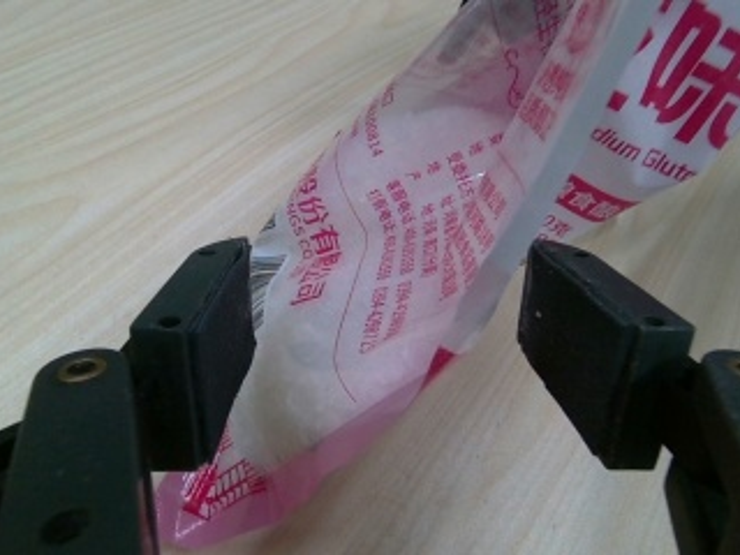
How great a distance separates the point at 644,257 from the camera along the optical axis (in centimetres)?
22.8

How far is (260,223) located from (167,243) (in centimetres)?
3.5

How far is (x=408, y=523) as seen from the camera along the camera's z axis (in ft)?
0.468

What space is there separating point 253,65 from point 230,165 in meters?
0.073

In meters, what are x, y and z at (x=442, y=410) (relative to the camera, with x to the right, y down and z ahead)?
(0.024, 0.043, 0.165)

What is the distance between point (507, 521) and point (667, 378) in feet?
0.323

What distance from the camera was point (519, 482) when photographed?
0.514 ft

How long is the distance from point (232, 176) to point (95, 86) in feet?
0.262

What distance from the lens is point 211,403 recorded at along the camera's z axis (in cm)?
7.9

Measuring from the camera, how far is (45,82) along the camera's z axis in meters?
0.214

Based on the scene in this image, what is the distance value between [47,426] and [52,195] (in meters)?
0.152

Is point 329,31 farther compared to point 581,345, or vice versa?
point 329,31

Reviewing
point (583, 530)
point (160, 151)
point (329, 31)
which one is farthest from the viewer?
point (329, 31)

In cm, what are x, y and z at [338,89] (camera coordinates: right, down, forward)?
(-1.6, -9.5, 25.3)

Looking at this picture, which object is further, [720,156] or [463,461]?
[720,156]

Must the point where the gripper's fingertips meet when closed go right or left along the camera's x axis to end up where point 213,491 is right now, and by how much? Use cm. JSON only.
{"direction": "left", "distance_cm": 4.4}

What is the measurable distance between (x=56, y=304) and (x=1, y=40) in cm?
15.1

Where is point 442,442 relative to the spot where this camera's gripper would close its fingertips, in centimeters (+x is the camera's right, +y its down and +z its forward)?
(1.6, 5.0, 4.7)

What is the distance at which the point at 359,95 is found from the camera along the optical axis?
25.3 centimetres

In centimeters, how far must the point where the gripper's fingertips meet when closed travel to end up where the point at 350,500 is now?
7.0

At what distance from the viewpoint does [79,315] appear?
157 millimetres

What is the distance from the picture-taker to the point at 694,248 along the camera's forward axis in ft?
0.783

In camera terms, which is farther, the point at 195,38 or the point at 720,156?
the point at 720,156

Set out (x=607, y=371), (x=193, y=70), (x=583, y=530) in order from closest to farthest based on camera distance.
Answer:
(x=607, y=371), (x=583, y=530), (x=193, y=70)

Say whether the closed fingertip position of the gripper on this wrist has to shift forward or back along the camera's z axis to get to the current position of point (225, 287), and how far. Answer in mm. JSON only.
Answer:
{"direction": "back", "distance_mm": 25}

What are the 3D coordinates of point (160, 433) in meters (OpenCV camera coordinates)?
(-0.033, 0.024, 0.078)

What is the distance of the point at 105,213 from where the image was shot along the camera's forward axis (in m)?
0.181
